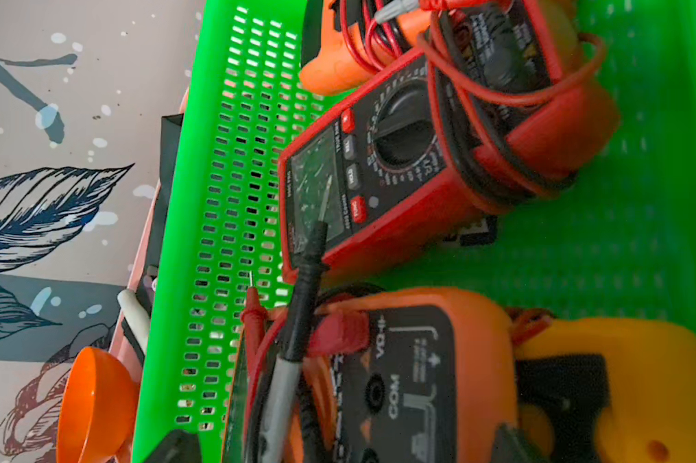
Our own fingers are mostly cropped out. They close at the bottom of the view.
Prompt: gripper has to go right for the red multimeter at column 403, row 197?
Response: yes

Prompt: Does the TCP fall short of the red multimeter at column 403, row 197 after 60 mm along its heading?
Response: yes

